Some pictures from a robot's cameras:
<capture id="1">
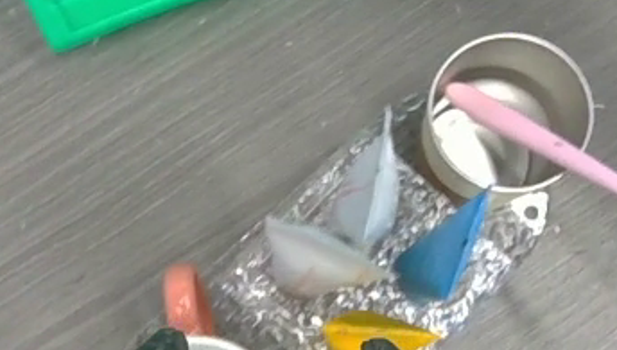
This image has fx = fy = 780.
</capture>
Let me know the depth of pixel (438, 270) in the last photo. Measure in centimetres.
31.3
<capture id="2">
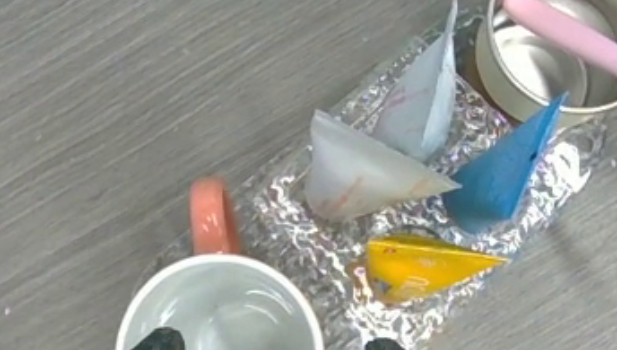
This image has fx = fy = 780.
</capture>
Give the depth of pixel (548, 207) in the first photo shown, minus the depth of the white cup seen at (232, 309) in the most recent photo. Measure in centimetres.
6.3
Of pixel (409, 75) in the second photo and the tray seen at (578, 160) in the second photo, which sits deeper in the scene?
tray seen at (578, 160) in the second photo
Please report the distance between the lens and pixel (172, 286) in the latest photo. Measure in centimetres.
31.2
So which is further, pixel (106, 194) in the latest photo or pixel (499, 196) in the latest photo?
pixel (106, 194) in the latest photo
